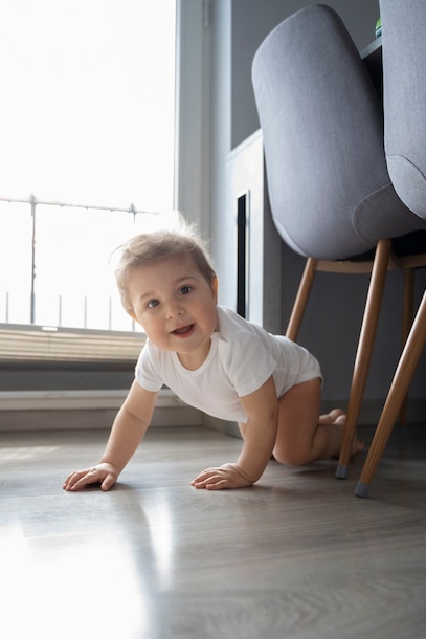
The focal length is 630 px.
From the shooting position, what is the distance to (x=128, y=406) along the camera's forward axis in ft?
3.87

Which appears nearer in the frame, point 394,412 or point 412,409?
point 394,412

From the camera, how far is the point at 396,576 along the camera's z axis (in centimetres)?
64

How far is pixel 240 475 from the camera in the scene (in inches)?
42.4

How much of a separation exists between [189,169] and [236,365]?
1200 mm

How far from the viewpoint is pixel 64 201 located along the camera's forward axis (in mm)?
2737

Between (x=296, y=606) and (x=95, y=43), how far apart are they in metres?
2.03

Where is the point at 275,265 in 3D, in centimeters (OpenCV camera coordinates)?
(17, -14, 166)

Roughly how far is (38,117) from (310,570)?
1895 millimetres

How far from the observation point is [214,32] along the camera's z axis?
7.00ft

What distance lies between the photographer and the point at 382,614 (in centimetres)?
55

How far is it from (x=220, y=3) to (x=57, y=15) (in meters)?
0.54

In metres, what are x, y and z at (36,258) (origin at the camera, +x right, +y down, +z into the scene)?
(-0.79, -0.27, 2.81)

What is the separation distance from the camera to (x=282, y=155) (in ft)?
4.42

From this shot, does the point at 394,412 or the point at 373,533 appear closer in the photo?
the point at 373,533

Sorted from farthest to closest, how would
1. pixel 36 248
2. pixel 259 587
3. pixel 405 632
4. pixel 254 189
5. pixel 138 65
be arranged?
pixel 36 248
pixel 138 65
pixel 254 189
pixel 259 587
pixel 405 632

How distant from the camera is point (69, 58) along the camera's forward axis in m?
2.13

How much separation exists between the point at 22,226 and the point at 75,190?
0.73 metres

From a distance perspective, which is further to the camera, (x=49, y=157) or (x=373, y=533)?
(x=49, y=157)

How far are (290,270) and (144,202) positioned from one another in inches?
30.4

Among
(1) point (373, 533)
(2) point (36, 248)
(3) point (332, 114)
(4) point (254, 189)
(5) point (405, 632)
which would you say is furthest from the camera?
(2) point (36, 248)

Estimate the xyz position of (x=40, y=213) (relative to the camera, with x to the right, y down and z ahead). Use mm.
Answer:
(-782, -481, 2846)

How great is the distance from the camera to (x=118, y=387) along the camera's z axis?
1.99 meters
